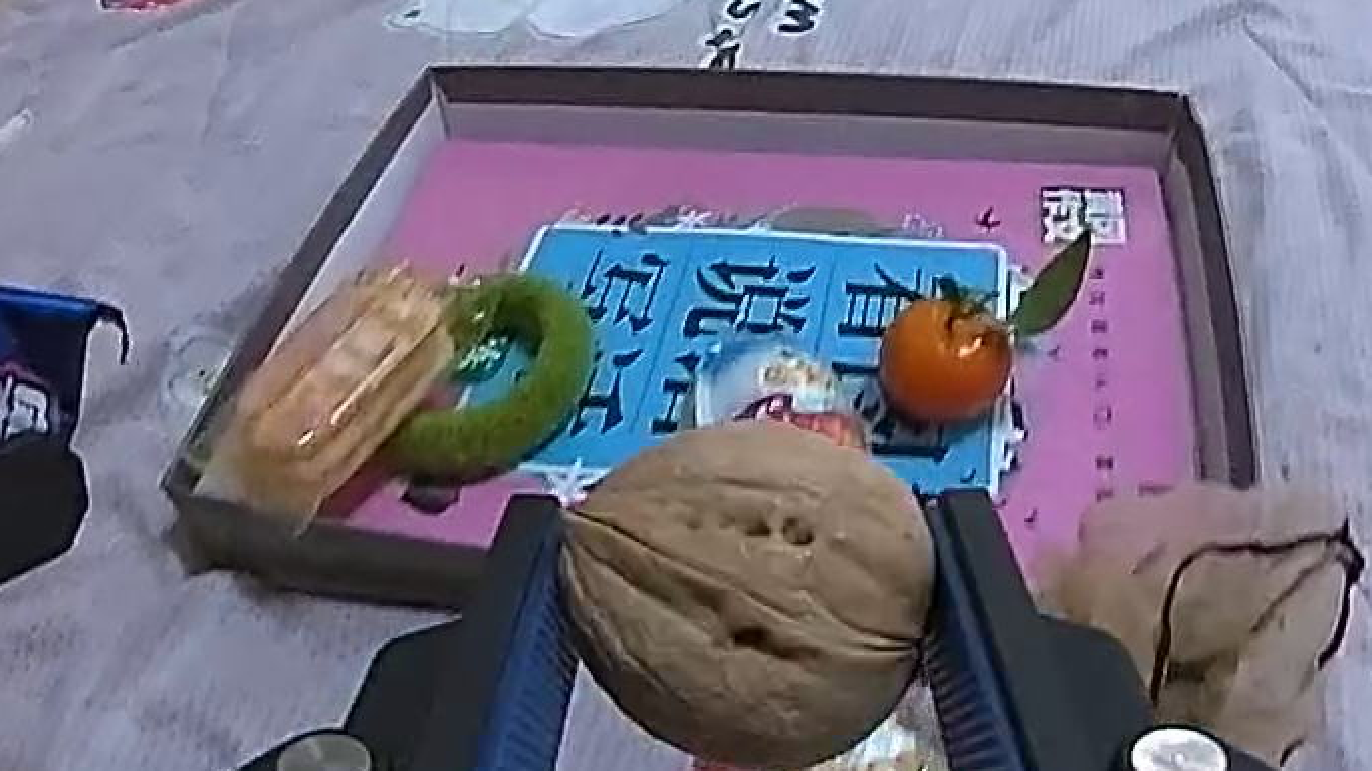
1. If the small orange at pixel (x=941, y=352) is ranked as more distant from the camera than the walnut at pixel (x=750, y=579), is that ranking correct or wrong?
correct
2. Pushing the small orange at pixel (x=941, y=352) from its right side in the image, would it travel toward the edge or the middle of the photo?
the middle
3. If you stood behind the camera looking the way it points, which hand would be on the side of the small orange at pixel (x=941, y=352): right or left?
right
